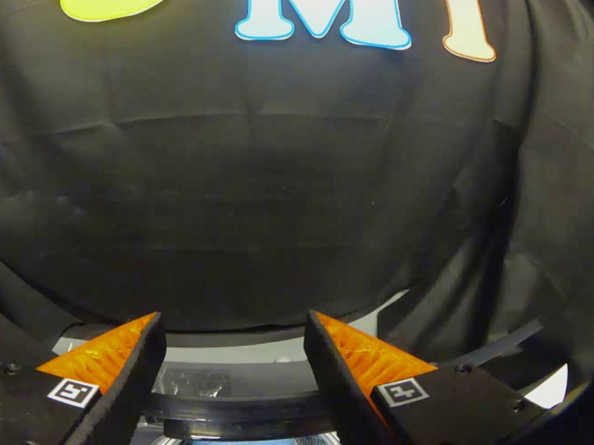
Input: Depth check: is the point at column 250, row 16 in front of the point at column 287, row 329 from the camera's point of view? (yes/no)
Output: yes
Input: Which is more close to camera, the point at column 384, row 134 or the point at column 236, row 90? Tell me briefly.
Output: It looks like the point at column 236, row 90 is nearer.
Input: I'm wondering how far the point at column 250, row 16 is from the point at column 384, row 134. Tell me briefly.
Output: It comes to 404 millimeters.
